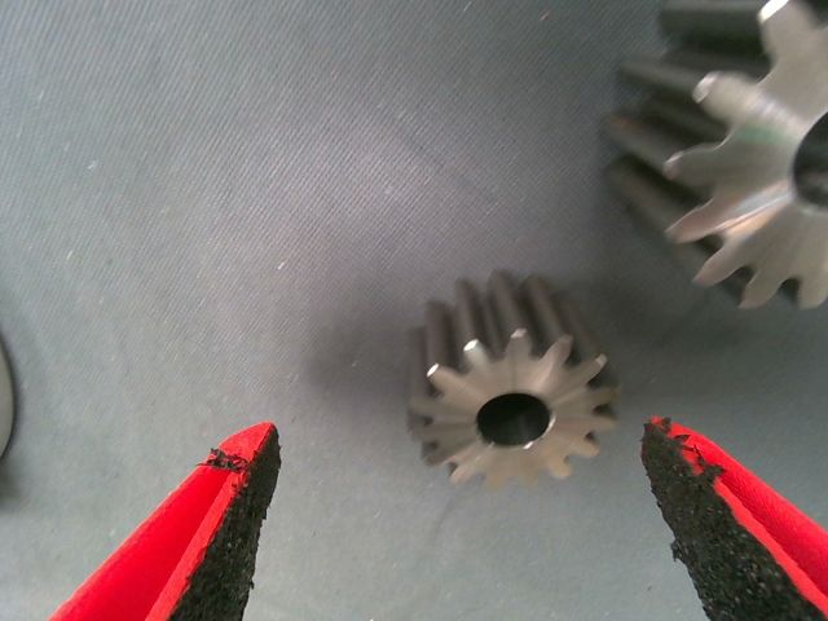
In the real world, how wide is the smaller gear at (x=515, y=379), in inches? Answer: 1.6in
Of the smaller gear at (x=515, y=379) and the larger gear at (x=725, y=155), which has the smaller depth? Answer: The larger gear
